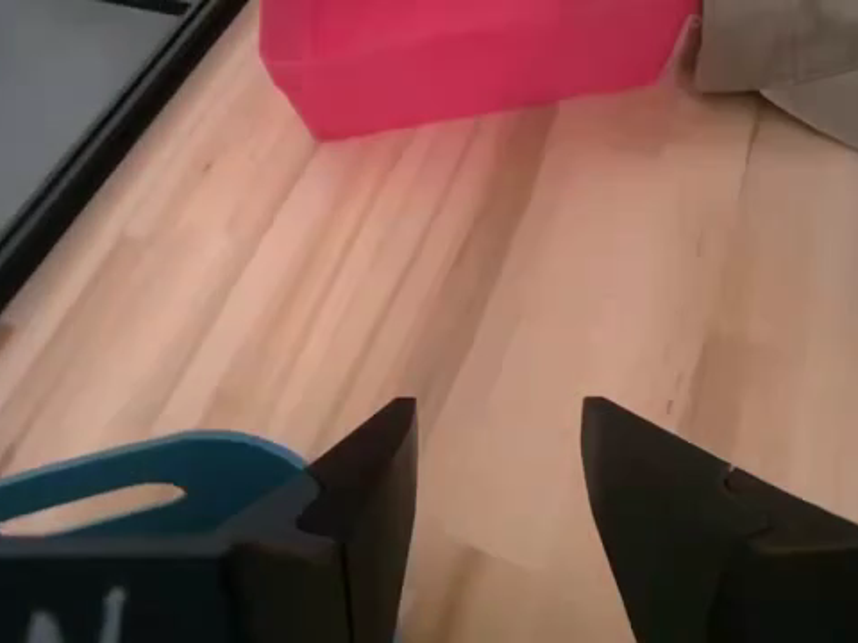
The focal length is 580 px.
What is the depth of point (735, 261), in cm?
31.1
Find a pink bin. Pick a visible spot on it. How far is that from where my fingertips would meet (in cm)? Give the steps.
Where the fingertips would meet: at (503, 429), depth ≈ 11.0 cm
Pink bin: at (379, 63), depth ≈ 33.1 cm
Forward = object depth − fingertip depth = 33.1 − 11.0 = 22.1 cm
Right of the fingertips ≈ -5.0 cm
Down from the fingertips ≈ -17.1 cm
Distance = √(forward² + right² + down²) = √(22.1² + (-5.0)² + (-17.1)²) = 28.4 cm
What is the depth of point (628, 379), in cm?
28.9
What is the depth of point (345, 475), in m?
0.073
